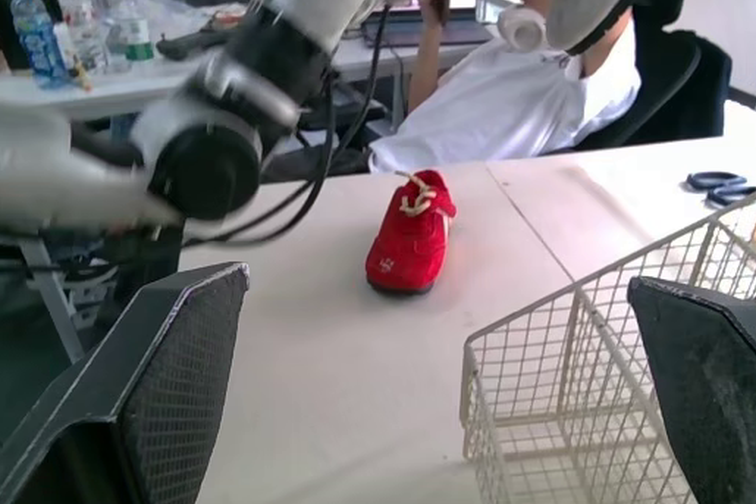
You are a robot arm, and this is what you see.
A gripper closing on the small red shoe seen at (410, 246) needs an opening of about 6.7 cm.
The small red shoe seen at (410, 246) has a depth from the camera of 55.0 cm.
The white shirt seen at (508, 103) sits 105.5 cm from the camera.
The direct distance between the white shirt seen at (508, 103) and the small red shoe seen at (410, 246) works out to 60.6 cm.
